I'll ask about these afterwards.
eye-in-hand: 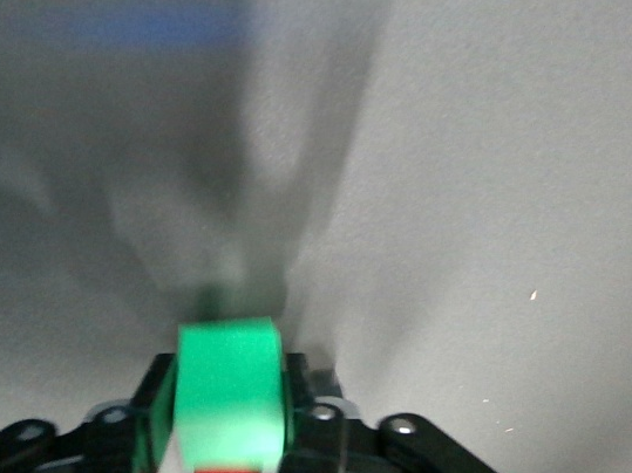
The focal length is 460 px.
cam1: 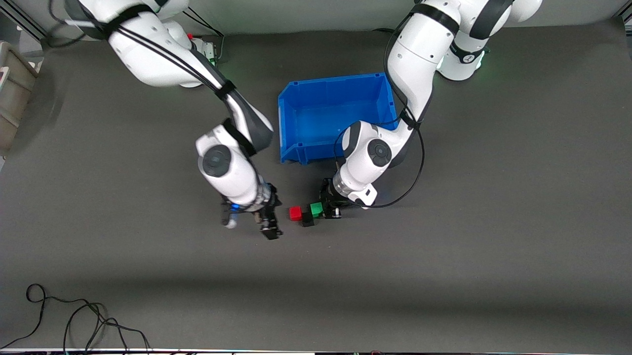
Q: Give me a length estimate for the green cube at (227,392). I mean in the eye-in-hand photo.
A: 46 mm
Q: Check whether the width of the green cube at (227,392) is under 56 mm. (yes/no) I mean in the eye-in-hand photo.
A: yes
